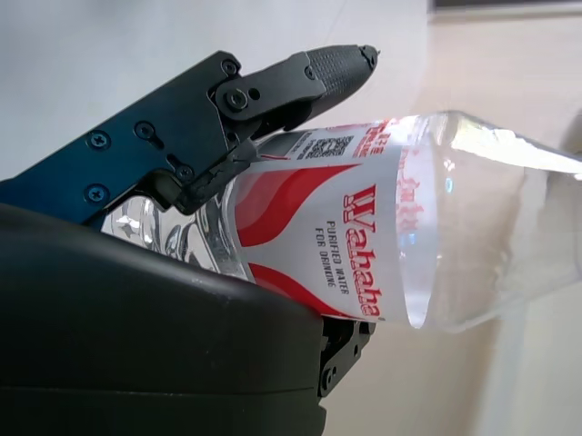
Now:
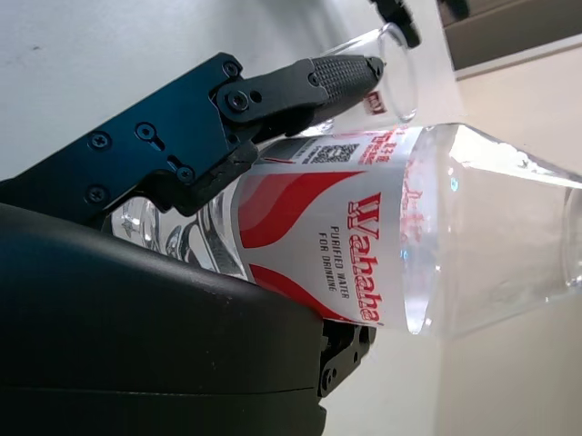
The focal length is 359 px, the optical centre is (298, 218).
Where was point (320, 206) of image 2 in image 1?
moved
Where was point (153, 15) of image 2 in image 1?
out of view
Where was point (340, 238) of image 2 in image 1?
moved
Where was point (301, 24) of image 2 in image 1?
out of view
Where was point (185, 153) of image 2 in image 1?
moved
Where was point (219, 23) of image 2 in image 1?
out of view
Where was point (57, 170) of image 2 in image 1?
on the gripper
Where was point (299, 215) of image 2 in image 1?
moved
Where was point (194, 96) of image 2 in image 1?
on the gripper
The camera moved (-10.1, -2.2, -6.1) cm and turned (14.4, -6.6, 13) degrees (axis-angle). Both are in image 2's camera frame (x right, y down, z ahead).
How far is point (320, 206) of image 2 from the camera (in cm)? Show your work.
In image 1: it moved, so can't triangulate
Depth ≈ 8.8 cm
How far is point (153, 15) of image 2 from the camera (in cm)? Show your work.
In image 1: out of view, so can't triangulate
Depth ≈ 20.6 cm
